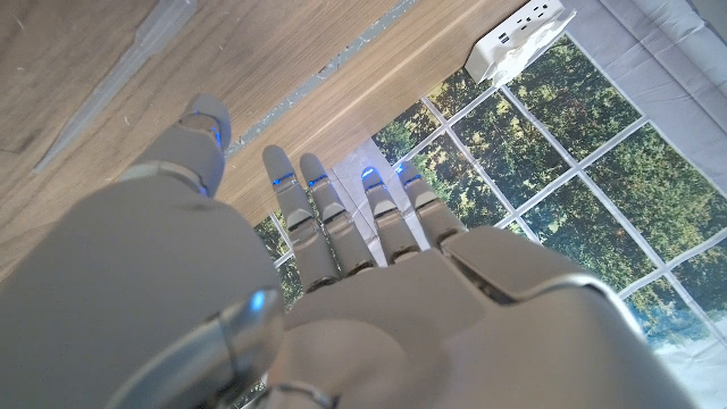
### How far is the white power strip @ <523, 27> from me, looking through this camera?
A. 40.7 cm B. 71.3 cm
A

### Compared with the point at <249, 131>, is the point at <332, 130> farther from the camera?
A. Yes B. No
A

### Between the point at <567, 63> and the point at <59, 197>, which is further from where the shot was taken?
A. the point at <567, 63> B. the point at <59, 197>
A

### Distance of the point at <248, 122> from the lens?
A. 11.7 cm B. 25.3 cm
B

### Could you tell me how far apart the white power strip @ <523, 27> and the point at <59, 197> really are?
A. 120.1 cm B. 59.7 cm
B

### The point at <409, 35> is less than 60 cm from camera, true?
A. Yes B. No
A

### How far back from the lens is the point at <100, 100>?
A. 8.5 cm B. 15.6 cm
B

